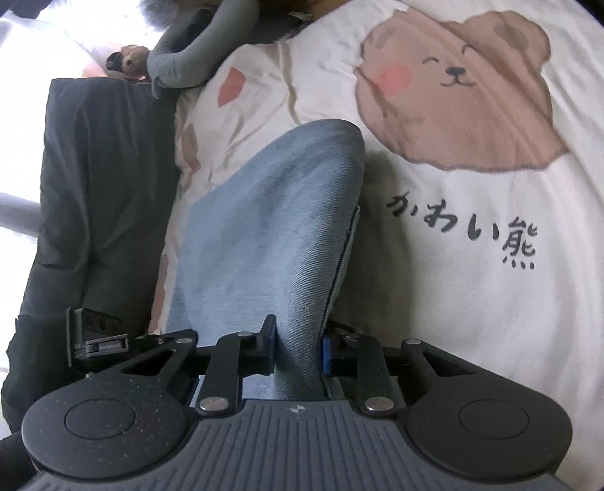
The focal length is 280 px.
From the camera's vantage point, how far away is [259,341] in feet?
0.336

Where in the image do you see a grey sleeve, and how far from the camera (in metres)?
(193, 57), 0.420 metres

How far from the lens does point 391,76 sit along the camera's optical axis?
19.9 cm

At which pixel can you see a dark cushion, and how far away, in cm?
(106, 181), 54.5 cm

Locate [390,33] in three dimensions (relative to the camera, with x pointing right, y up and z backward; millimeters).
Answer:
(93, 230, -207)

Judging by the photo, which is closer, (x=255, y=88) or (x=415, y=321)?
(x=415, y=321)

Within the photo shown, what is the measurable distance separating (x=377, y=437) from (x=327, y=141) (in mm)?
151

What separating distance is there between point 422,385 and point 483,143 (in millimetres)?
146

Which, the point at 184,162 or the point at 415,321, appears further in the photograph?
the point at 184,162

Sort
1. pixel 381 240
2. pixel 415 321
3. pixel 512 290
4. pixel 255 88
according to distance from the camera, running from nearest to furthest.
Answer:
pixel 512 290, pixel 415 321, pixel 381 240, pixel 255 88

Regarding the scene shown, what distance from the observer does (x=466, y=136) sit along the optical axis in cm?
14.1

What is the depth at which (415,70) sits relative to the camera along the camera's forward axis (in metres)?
0.180

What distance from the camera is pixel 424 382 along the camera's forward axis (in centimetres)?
6.4

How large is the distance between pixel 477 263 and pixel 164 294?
0.596m

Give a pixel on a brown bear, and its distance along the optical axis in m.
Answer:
(461,94), 0.146 m

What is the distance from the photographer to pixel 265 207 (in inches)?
7.26

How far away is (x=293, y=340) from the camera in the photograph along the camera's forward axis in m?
0.114

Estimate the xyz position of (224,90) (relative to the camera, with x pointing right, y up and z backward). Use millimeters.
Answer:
(-133, 296, -418)

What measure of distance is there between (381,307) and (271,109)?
12.33 inches

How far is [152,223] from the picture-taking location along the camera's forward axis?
62.2cm
